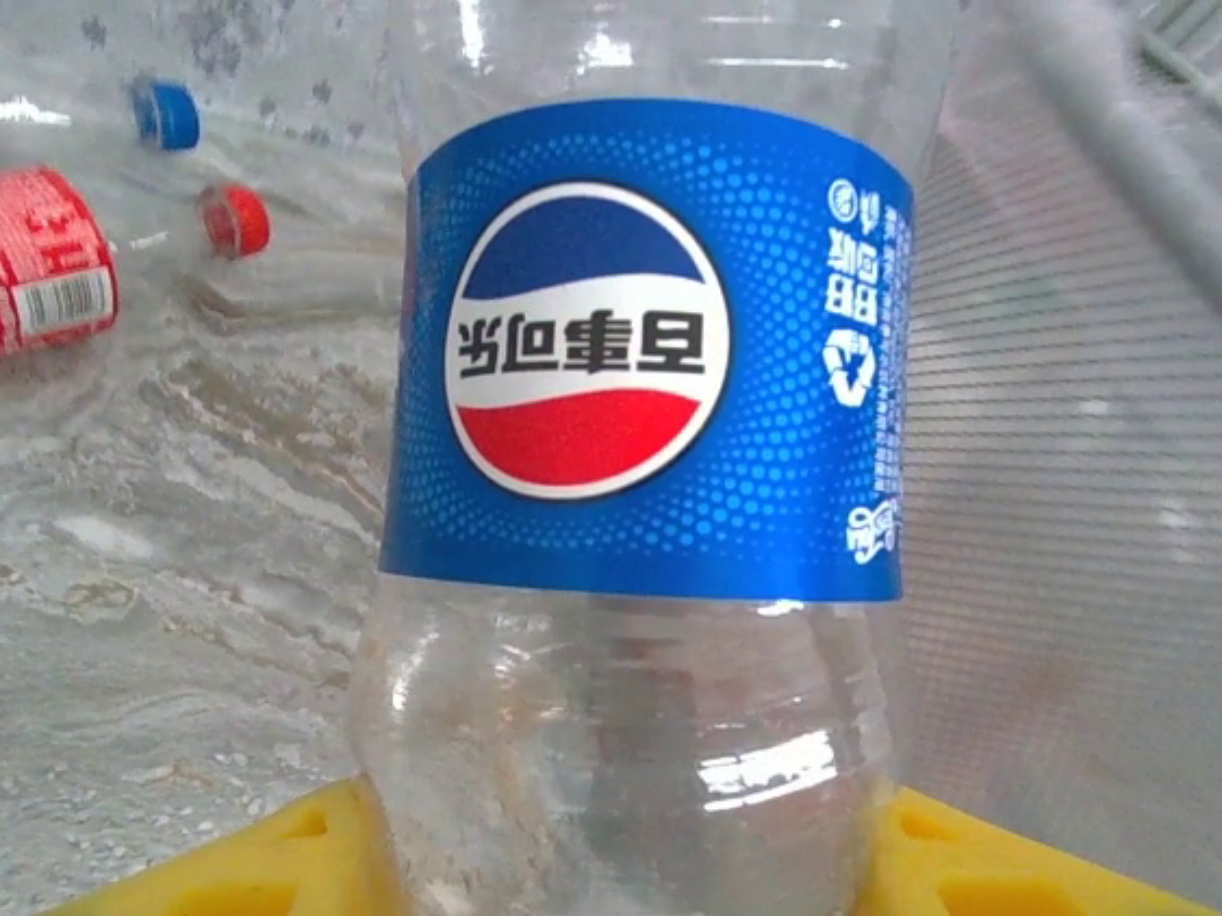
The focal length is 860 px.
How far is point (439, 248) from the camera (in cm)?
7.8
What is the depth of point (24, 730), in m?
0.261
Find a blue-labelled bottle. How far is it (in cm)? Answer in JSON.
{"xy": [626, 656], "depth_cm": 7.0}
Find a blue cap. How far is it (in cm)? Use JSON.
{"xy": [163, 107], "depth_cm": 38.6}
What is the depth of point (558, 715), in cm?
7.1
